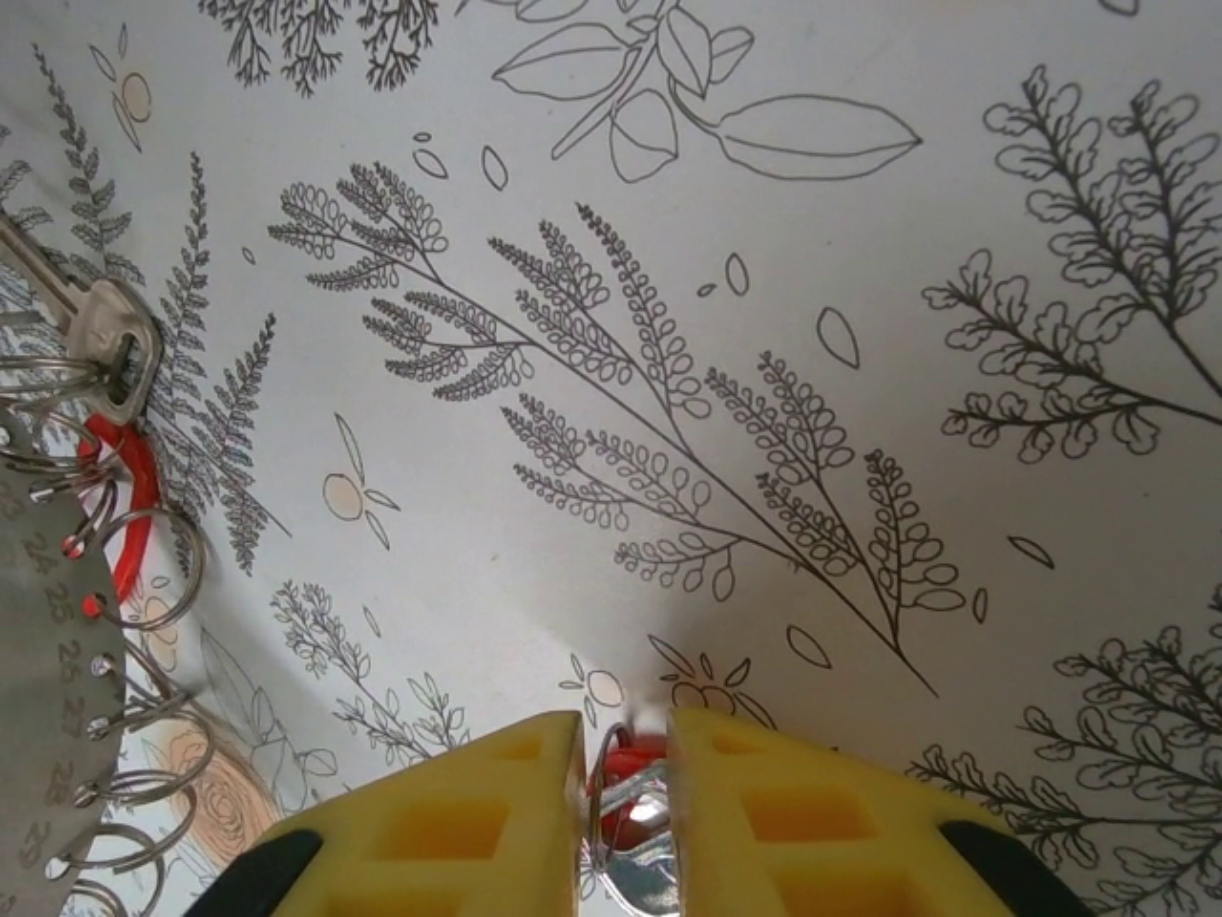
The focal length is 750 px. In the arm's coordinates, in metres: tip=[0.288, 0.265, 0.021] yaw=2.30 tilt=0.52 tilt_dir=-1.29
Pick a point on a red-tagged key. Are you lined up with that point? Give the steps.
Red-tagged key: pixel (631, 803)
Spot straight below the gripper: (656, 705)
Error right in the image: about -0.004 m
Error up in the image: about -0.017 m
Image right, in the arm's axes = (cos(yaw), sin(yaw)) = (cos(2.30), sin(2.30)) = (-0.666, 0.746)
Image up, in the arm's axes = (-sin(yaw), cos(yaw)) = (-0.746, -0.666)
Move = error right * image right + error up * image up = -0.004 * (-0.666, 0.746) + (-0.017) * (-0.746, -0.666) = (0.015, 0.008) m
New position = tip + move = (0.288, 0.265) + (0.015, 0.008) = (0.303, 0.273) m
Length of the move = sqrt(0.015^2 + 0.008^2) = 0.017 m
Lined up (within 0.02 m)? 0.017 < 0.02, so yes
